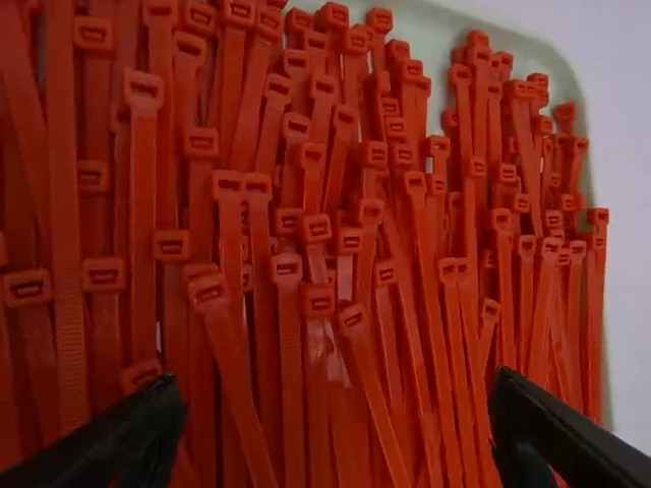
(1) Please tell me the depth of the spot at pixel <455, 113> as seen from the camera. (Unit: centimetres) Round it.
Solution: Approx. 17 centimeters.
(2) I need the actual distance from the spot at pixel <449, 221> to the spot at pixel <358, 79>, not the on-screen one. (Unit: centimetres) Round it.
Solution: Approx. 6 centimeters.
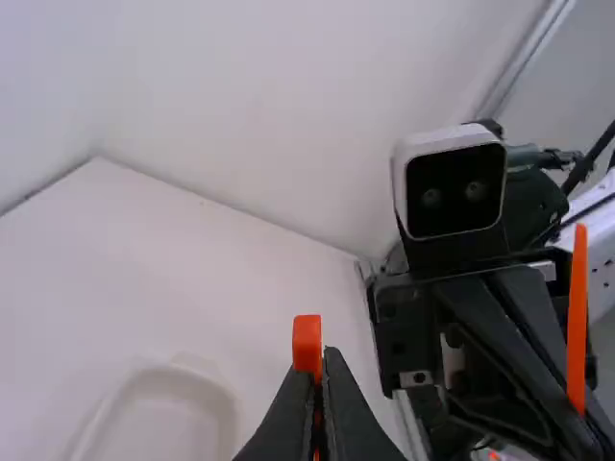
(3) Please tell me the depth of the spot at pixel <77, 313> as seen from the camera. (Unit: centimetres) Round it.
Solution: Approx. 49 centimeters.
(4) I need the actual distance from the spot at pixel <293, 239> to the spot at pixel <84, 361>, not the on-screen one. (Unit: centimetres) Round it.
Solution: Approx. 58 centimeters.
